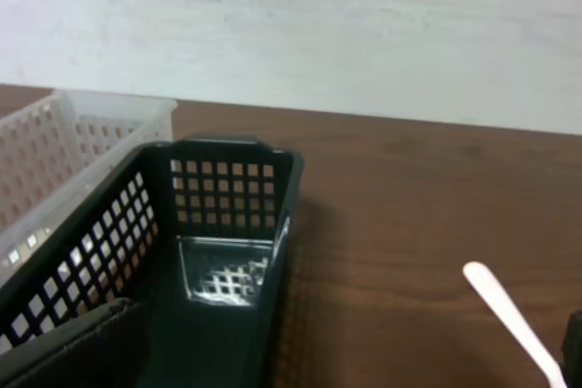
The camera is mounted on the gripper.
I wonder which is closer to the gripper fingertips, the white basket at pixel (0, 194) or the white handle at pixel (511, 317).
the white handle
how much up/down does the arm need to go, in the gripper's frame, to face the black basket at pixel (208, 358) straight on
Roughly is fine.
down by 6 in
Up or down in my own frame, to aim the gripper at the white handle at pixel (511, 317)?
down
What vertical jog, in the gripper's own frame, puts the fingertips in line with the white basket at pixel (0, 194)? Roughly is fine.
down by 3 in
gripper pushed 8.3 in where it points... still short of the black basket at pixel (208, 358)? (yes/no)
no
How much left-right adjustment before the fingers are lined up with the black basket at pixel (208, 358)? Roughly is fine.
left by 4 in
